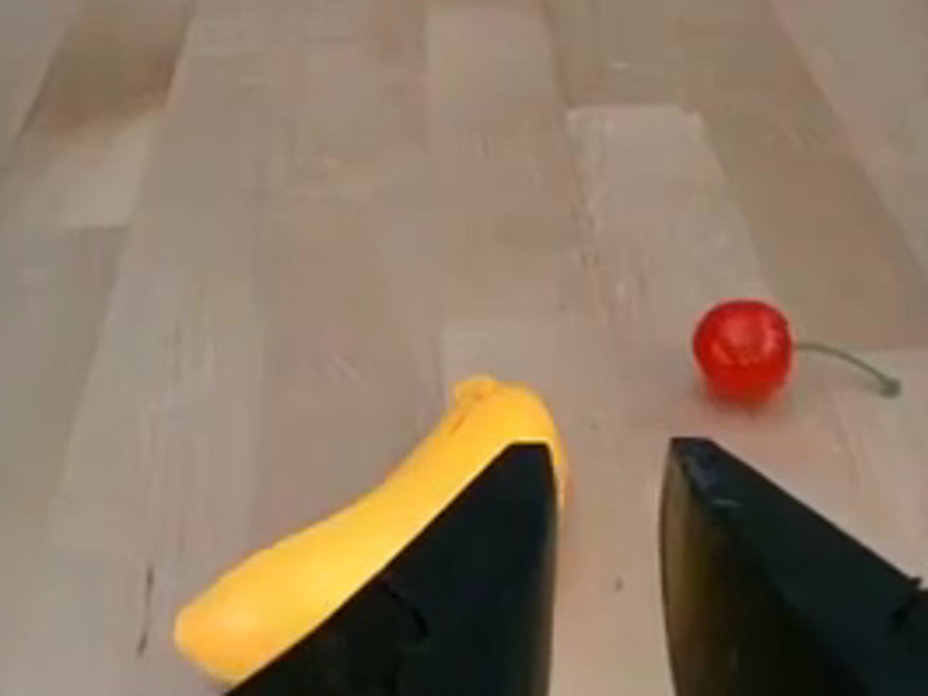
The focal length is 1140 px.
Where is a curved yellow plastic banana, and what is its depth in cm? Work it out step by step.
Location: (299, 578)
Edges: (178, 625), (553, 421)
Span in the image = √((553 − 178)² + (625 − 421)²) = 427 px
True span ≈ 8.8 cm
Depth = focal length × true span / span in the image = 1140 × 8.8 / 427 = 23.5 cm
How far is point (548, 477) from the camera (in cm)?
9.6
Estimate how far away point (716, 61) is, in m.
0.429
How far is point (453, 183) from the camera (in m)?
0.367
